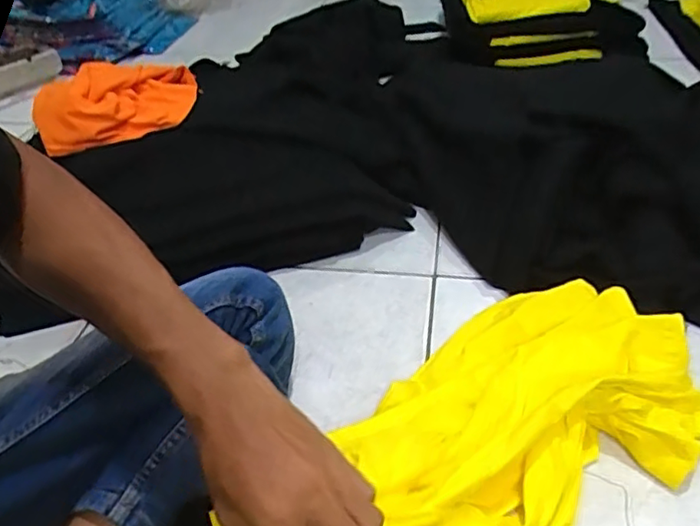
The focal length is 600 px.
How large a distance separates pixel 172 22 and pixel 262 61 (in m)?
0.499

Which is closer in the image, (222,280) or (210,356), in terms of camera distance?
(210,356)

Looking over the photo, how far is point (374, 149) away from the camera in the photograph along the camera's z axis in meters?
0.939

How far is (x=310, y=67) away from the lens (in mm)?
1053

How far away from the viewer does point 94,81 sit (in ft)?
2.571

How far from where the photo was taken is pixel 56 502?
0.416 m

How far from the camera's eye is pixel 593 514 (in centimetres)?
50.0

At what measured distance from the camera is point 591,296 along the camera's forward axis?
0.637 metres

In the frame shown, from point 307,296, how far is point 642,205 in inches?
17.14

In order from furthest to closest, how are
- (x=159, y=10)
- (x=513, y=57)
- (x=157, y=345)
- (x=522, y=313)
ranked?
(x=159, y=10)
(x=513, y=57)
(x=522, y=313)
(x=157, y=345)

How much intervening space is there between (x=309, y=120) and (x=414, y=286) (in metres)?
0.415

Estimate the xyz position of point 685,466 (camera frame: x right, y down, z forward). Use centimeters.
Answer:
(28.4, 17.2, 50.5)

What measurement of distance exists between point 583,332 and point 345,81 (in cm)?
59.9

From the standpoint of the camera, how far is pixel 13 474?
0.391m

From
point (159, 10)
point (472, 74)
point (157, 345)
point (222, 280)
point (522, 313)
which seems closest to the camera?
point (157, 345)

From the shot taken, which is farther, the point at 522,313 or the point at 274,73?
the point at 274,73

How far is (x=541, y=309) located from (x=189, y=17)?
127.0cm

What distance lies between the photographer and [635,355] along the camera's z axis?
0.572m

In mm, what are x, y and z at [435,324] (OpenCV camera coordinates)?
(97, 70, 675)

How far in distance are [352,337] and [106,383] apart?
0.928 feet

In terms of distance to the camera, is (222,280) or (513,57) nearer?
(222,280)

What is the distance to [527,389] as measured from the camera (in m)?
0.548

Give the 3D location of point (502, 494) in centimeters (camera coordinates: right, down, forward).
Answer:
(12.4, 18.8, 48.4)
